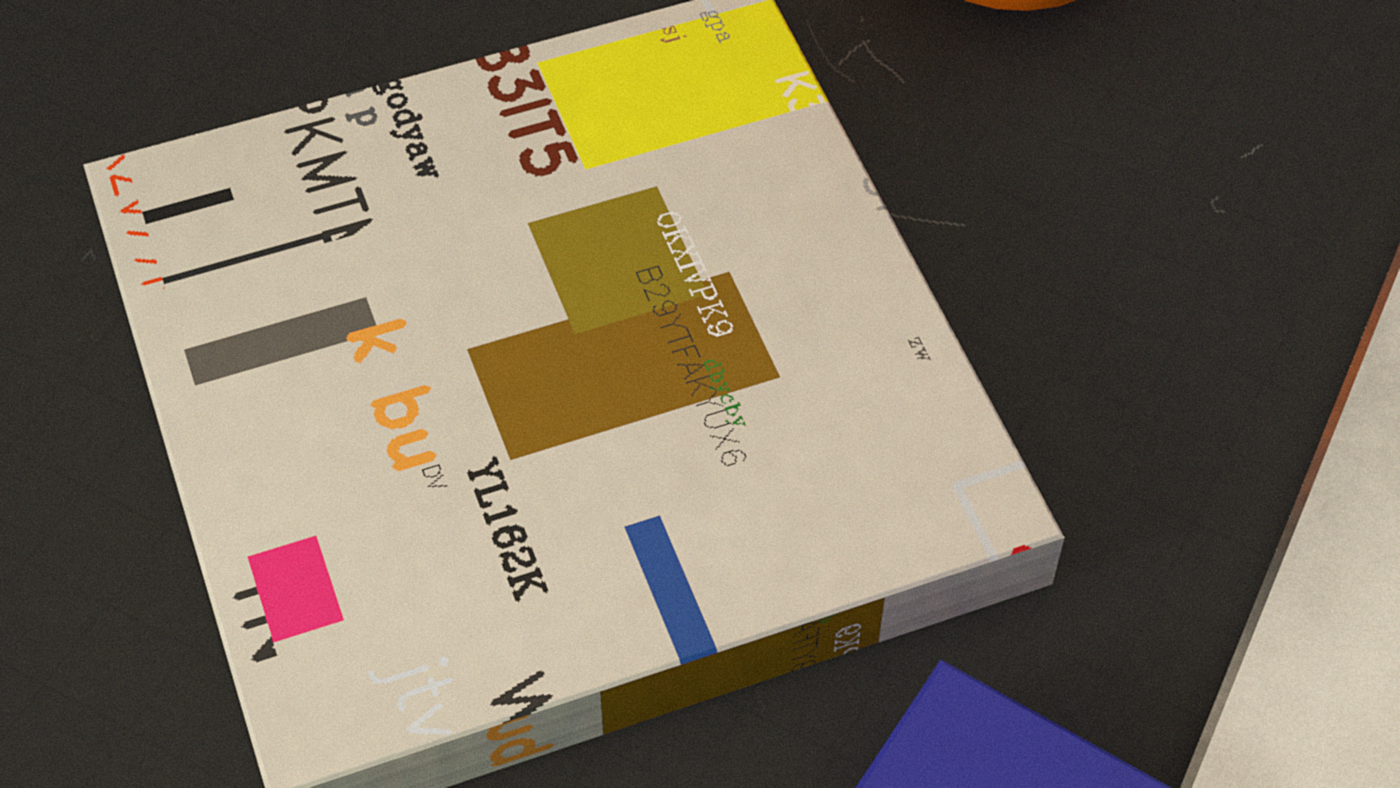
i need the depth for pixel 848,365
48.8 cm
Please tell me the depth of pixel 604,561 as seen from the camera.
46.1 cm
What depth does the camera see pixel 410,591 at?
45.7 cm
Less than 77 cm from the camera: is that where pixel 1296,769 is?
yes
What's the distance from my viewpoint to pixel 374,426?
47.9 cm
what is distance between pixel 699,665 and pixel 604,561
2.9 cm
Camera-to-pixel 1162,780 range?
45.7 cm
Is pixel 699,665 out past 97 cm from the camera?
no
